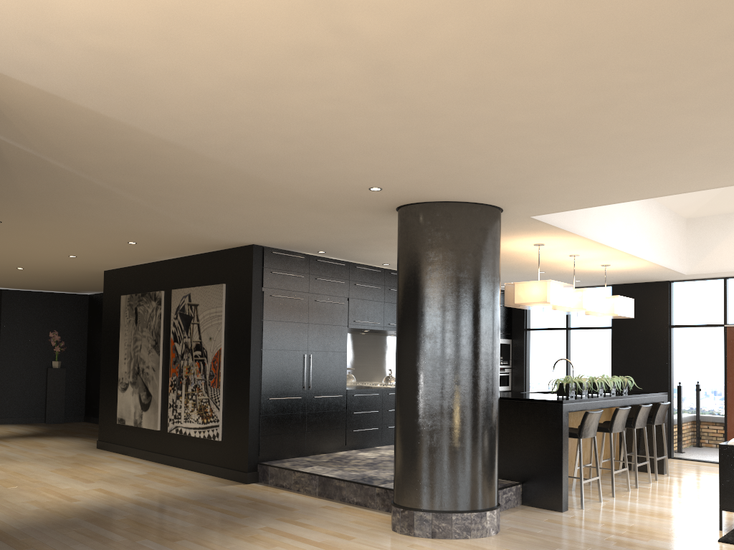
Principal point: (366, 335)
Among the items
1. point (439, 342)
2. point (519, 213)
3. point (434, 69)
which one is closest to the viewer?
point (434, 69)

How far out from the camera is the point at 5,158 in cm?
425

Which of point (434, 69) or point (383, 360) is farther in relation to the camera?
point (383, 360)

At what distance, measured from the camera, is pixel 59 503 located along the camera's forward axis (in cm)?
607

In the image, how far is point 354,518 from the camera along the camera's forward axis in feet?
18.6

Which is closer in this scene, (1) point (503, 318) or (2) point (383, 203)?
(2) point (383, 203)

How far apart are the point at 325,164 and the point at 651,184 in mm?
2367

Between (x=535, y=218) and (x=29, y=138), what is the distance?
4.07 metres

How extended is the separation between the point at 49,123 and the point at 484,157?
259cm

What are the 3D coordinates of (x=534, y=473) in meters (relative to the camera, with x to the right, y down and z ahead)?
(1.66, 1.36, 6.26)

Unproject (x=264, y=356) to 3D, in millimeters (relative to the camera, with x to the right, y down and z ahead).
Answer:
(-1184, 248, 7335)

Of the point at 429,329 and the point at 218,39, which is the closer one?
the point at 218,39

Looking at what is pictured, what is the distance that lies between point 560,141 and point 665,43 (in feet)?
3.81

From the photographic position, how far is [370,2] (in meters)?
2.32

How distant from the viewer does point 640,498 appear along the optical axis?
6.78 m

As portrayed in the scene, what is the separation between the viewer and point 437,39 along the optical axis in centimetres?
258

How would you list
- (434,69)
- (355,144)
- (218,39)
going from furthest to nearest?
(355,144)
(434,69)
(218,39)

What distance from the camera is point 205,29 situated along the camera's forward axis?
8.29 feet

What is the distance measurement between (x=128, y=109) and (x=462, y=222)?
2.76 meters

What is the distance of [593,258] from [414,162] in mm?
4465

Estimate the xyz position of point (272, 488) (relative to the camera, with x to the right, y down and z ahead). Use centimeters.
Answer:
(-104, 168, 696)

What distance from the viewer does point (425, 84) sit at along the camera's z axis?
118 inches

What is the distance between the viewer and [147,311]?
875 centimetres
